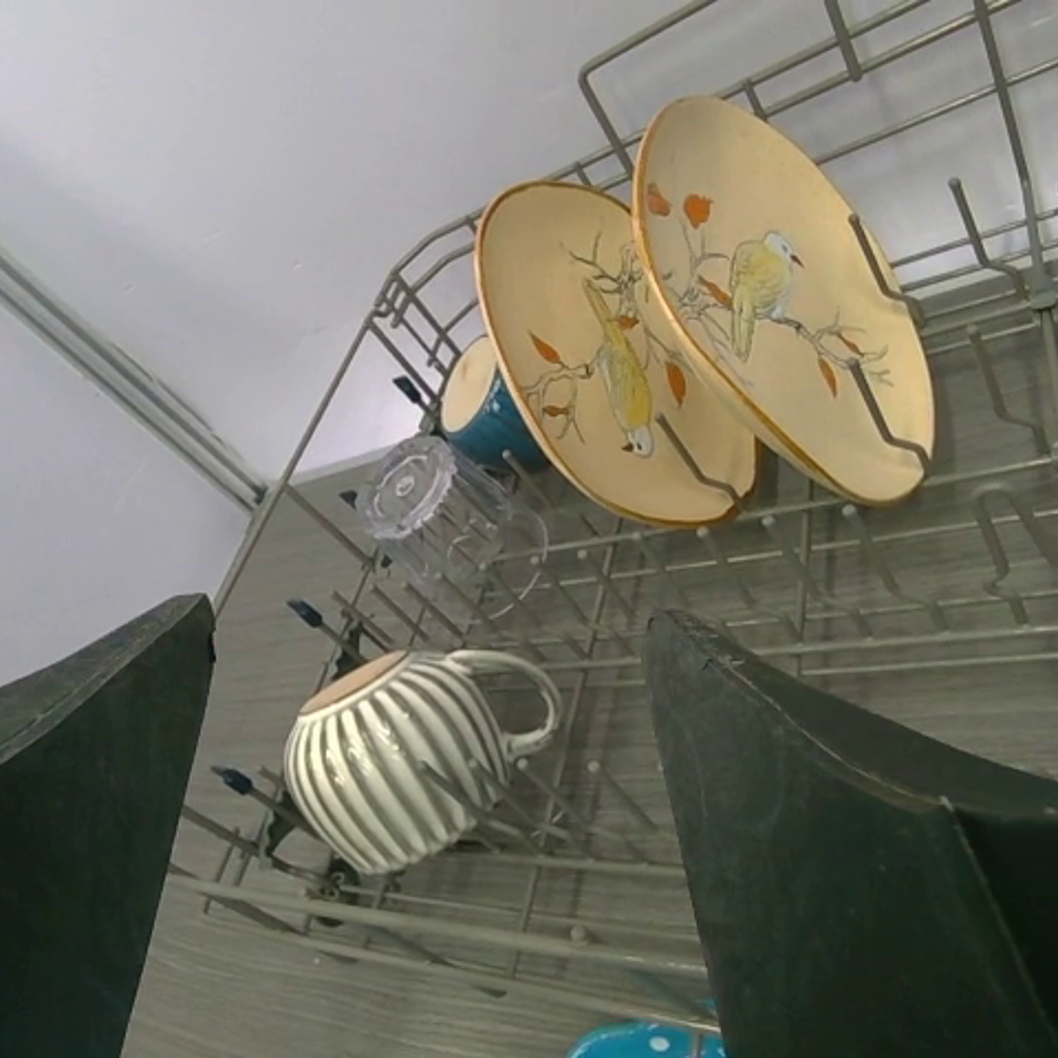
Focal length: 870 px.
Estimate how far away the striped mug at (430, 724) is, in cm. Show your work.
Real size ≈ 11.6 cm
Edges: (320, 835), (502, 653)
Apparent size = √((502 - 320)² + (835 - 653)²) = 257 px
Distance = focal length × real size / apparent size = 870 × 11.6 / 257 = 39.3 cm
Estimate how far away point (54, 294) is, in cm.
79.4
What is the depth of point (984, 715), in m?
0.347
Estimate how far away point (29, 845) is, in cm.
8.6
